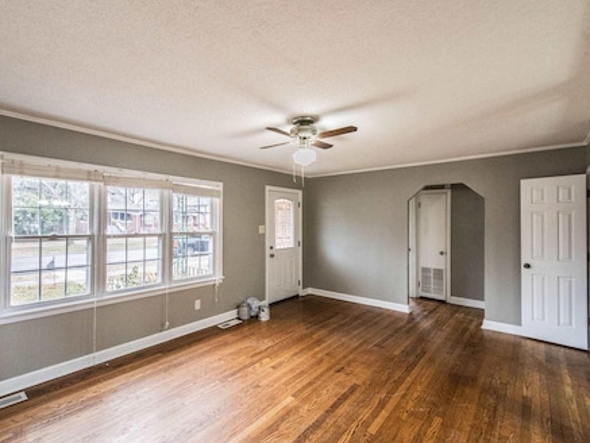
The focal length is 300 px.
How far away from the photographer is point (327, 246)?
19.3ft

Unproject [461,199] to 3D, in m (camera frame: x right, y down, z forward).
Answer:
(2.98, -0.40, 5.63)

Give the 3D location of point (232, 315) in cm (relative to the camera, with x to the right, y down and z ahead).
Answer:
(-97, 143, 454)

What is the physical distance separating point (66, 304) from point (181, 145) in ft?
6.92

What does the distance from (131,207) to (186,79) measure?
6.51 feet

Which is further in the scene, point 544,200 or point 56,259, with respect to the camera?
point 544,200

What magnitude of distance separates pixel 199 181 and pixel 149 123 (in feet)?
4.17

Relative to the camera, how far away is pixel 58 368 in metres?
2.77

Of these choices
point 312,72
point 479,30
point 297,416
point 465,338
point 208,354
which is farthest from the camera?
point 465,338

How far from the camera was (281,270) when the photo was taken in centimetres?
555

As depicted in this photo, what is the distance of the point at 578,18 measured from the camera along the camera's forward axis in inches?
58.0

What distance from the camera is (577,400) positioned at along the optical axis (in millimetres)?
2618

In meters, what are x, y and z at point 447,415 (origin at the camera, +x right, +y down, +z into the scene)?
(1.16, 1.50, 2.38)

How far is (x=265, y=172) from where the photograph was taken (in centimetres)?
518

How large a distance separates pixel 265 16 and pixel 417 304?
17.7 feet

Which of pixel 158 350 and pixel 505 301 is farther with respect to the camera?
pixel 505 301

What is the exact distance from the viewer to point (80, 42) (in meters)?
1.56

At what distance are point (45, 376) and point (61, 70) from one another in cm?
268

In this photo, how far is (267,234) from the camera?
5215 millimetres

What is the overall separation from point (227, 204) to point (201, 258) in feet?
2.94

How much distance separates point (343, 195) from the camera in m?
5.66

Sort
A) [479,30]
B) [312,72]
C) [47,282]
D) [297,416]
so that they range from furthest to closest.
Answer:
[47,282] > [297,416] > [312,72] > [479,30]

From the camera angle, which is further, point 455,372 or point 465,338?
point 465,338
